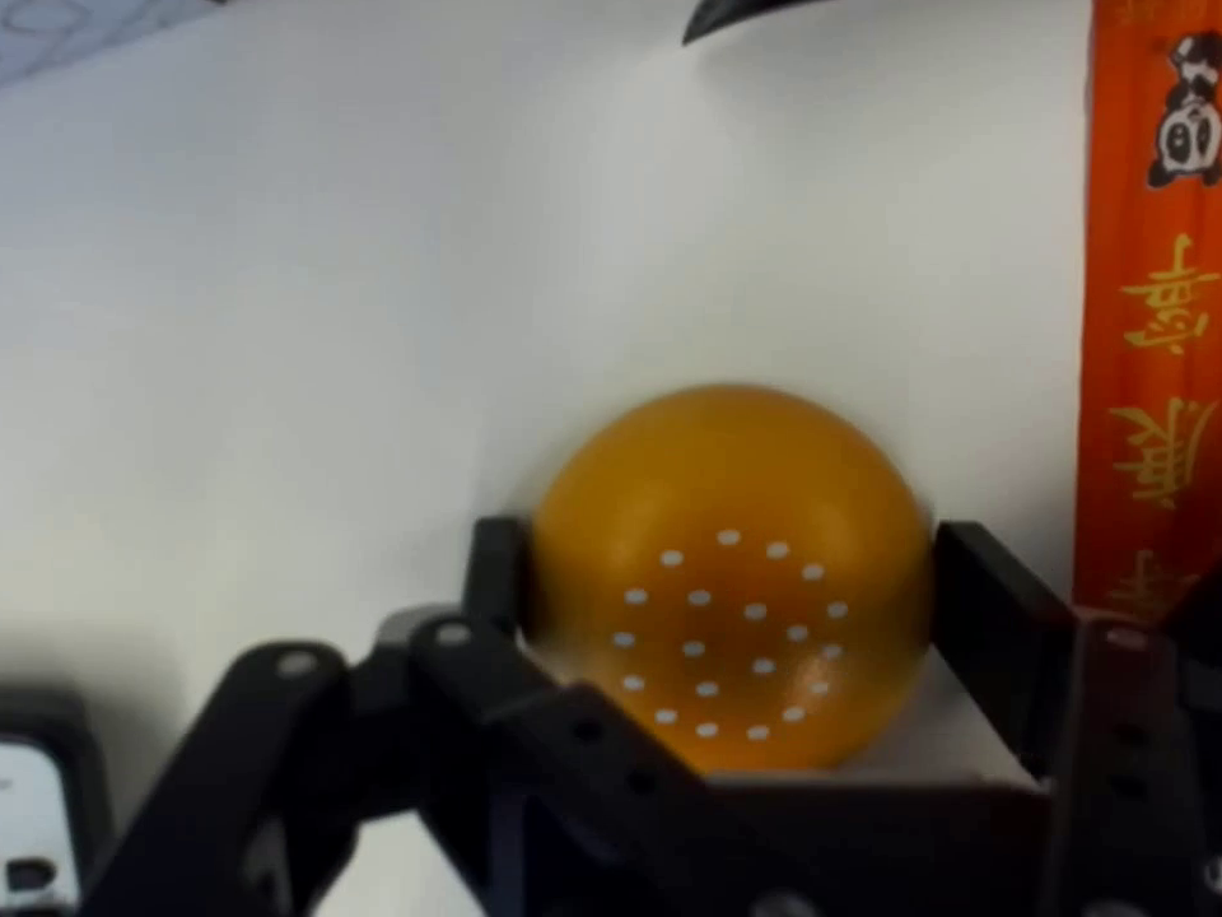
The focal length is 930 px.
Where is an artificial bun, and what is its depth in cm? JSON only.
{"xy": [733, 572], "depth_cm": 14.8}
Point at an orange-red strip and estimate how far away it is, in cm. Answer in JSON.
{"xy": [1171, 319], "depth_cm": 15.9}
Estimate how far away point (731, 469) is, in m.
0.149
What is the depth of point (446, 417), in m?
0.163
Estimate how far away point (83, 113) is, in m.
0.150
